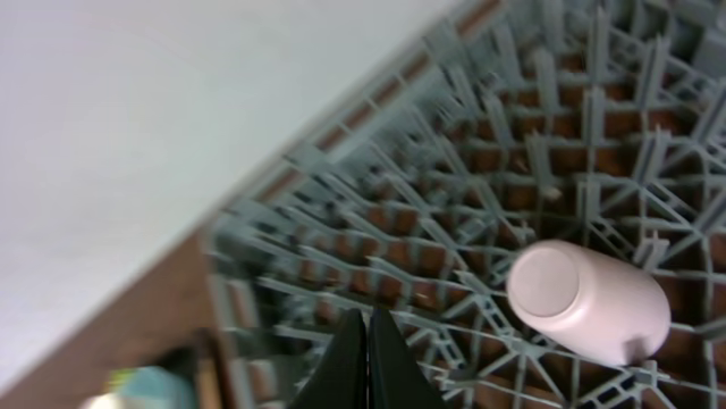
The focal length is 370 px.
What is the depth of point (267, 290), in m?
0.436
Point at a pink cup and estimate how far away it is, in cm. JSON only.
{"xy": [585, 299], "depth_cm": 21.2}
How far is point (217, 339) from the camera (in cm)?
48.6
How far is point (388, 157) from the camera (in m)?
0.441
